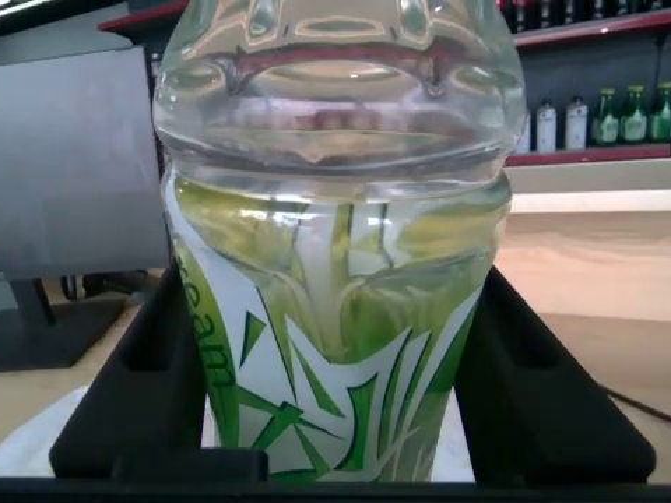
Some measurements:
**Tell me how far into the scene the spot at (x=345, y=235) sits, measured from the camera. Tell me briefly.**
Roughly 7.1 centimetres.

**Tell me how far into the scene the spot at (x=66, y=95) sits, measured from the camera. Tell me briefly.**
Roughly 54.0 centimetres.

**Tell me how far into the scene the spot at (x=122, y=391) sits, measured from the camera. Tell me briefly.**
Roughly 7.3 centimetres.

